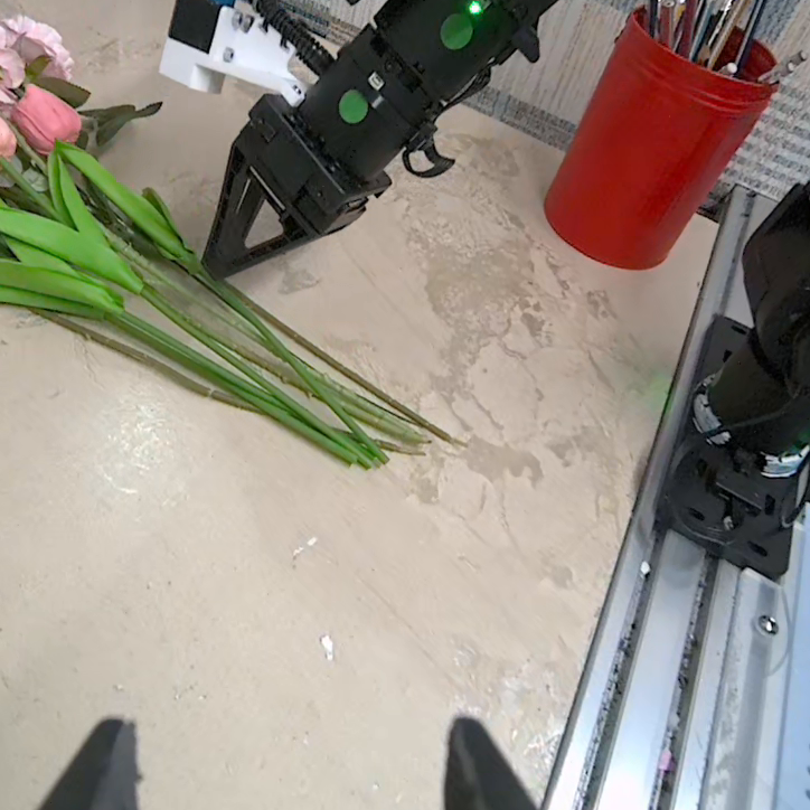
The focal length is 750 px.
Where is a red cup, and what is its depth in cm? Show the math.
Position in the image: (670, 116)
Endpoints: (603, 263), (697, 64)
Size in the image = sqrt((697 - 603)^2 + (263 - 64)^2) = 220 px
True size ≈ 15.2 cm
Depth = focal length * true size / size in the image = 750 * 15.2 / 220 = 51.8 cm
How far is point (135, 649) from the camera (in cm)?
34.3
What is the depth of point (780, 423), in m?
0.437
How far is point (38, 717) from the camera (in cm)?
31.8
